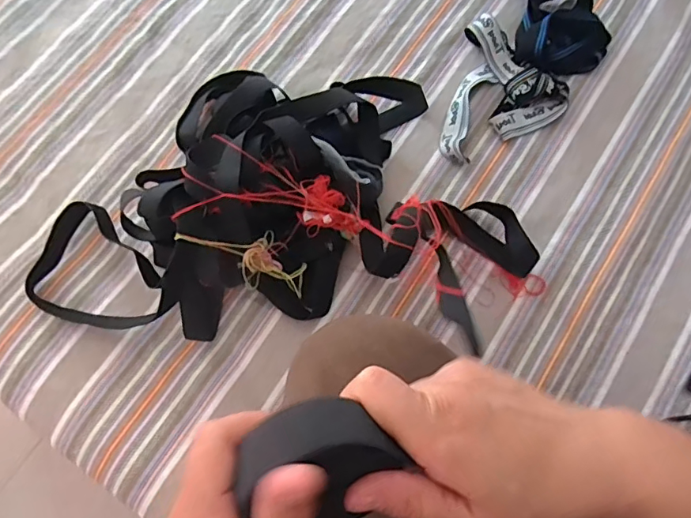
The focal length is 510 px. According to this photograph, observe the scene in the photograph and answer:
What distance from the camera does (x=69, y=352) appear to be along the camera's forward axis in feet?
1.753

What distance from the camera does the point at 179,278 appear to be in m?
0.499

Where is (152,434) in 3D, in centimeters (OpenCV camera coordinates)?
(-19.5, 17.7, 50.9)

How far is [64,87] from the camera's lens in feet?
2.109

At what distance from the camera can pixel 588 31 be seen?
0.626m

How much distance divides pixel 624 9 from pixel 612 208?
0.272m

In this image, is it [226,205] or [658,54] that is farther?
[658,54]

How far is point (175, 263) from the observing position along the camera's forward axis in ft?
1.623

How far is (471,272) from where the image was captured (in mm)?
558

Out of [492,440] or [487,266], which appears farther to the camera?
[487,266]

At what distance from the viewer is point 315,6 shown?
67.1 centimetres

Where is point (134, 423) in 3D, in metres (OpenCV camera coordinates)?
(-0.215, 0.168, 0.515)

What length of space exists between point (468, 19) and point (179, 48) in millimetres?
379

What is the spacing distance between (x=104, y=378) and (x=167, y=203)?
199 mm

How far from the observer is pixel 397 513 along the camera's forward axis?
0.709 ft

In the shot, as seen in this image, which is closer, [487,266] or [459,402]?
[459,402]

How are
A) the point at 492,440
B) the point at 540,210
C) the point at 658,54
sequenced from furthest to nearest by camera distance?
the point at 658,54
the point at 540,210
the point at 492,440

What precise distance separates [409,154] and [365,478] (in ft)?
1.470

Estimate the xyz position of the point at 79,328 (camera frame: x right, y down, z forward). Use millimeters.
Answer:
(-281, 73, 535)

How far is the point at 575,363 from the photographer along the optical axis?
0.532 m

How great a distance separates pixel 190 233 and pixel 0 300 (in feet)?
0.800

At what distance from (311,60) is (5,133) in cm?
39.2

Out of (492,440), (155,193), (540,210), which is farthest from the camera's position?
(540,210)
